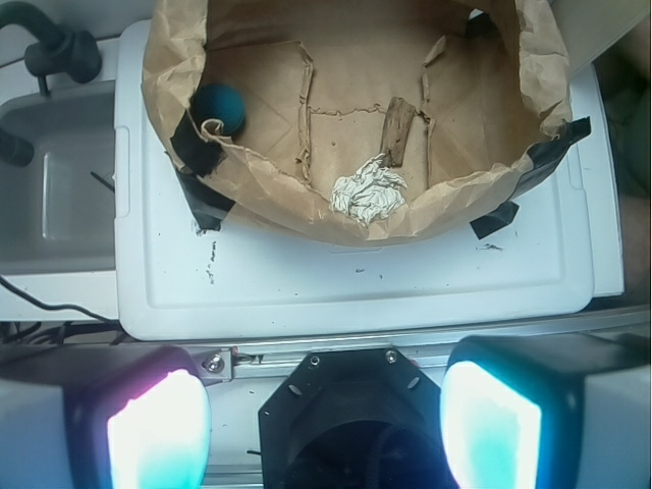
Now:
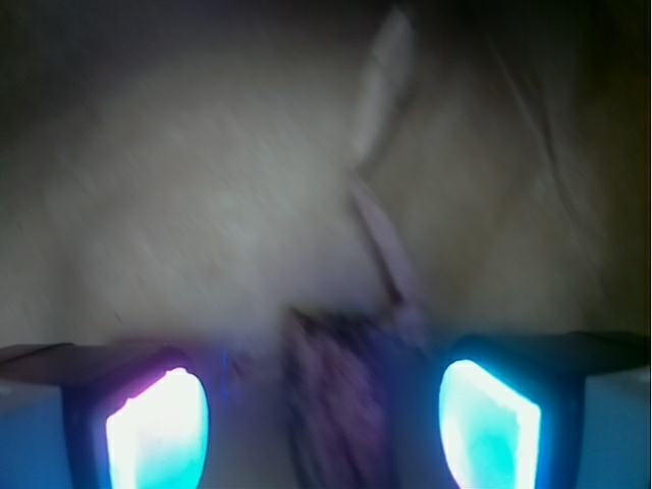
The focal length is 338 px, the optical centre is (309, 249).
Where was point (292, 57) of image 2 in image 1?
[418, 40]
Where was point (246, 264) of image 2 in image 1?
[387, 83]
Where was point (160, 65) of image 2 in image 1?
[385, 30]
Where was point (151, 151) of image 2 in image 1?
[375, 49]
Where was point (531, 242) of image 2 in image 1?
[465, 107]
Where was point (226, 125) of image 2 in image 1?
[395, 50]
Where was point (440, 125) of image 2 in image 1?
[449, 68]
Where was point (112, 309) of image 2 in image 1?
[351, 81]
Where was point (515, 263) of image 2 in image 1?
[458, 111]
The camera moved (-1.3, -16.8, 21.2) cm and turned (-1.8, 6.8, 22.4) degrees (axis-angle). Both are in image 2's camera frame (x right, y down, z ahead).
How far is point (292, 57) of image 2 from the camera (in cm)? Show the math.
Same point in image 1: (418, 40)
Lens distortion: too large to triangulate
Depth by eye ≈ 7.9 cm
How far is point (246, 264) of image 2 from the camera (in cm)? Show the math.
Same point in image 1: (387, 83)
Lens distortion: small
With the camera's turn undone = (387, 83) rotated by (1.8, -6.8, -22.4) degrees = (276, 62)
Disparity in y = 62 - 264 = -202 px
Pixels from centre = 62 - 249 = -187 px
Depth = (focal length · move down - pixels from centre · move ahead) / disparity = (338 · (-16.8) - (-187) · 21.2) / (-202) = (-5678.4 - (-3964.4)) / (-202) = -1714 / (-202) = 8.5 cm
